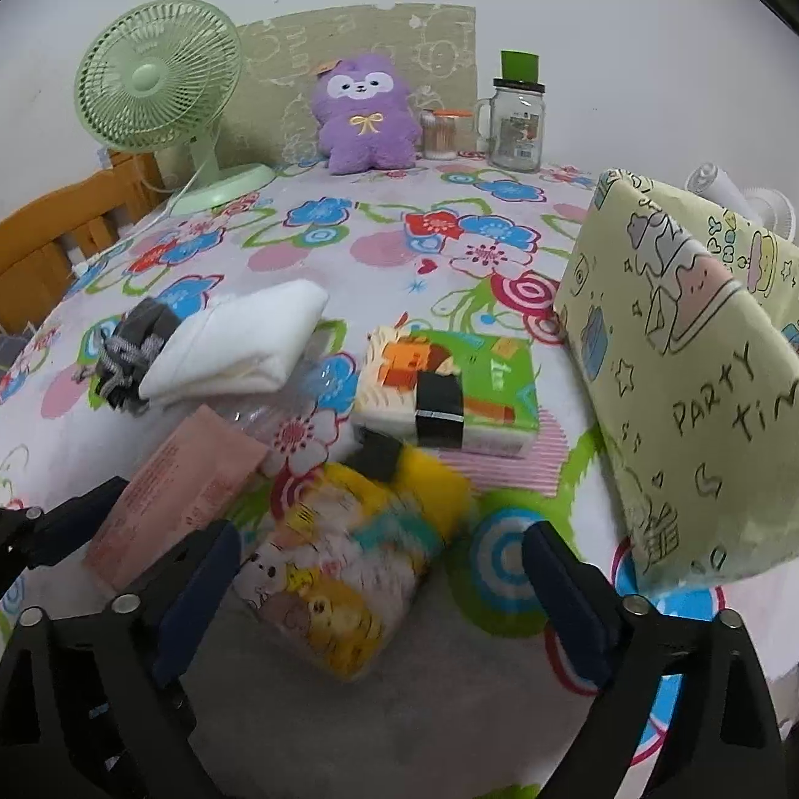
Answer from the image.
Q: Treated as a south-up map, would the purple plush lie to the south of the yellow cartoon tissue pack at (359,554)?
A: yes
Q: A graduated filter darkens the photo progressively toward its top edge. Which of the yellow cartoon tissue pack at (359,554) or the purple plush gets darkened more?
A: the purple plush
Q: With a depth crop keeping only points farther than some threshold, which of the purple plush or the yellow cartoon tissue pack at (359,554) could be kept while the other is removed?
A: the purple plush
